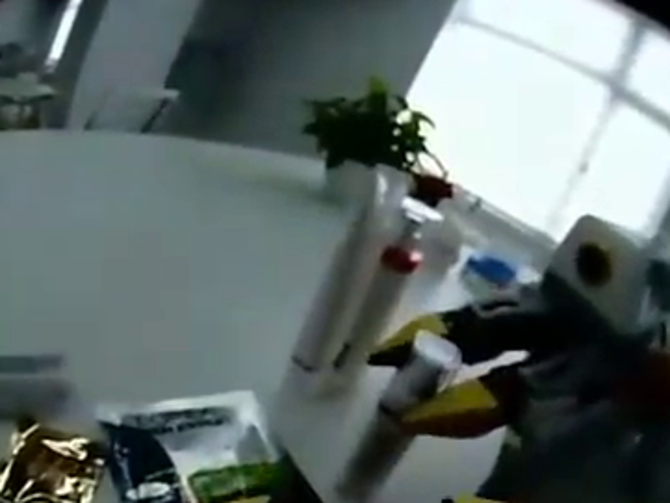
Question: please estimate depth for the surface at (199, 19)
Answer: 112.6 inches, roughly.

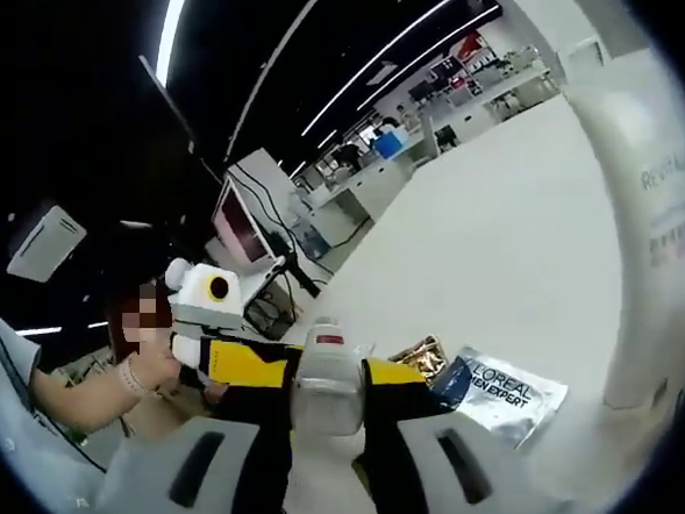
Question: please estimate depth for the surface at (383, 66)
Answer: 159.2 inches, roughly.

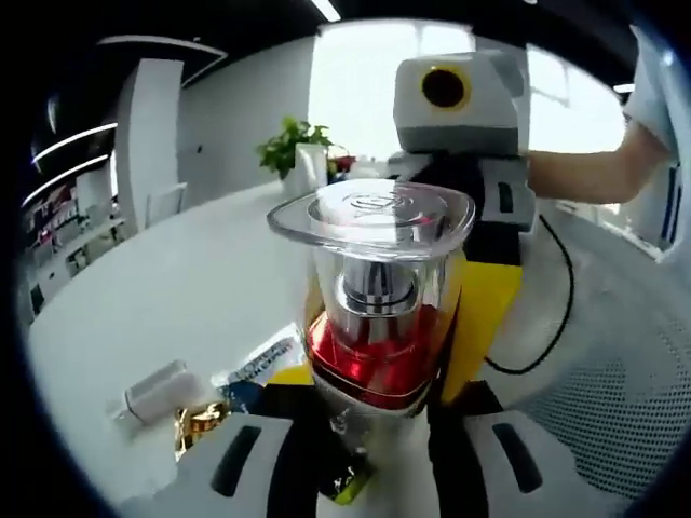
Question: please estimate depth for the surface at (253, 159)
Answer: 88.2 inches, roughly.

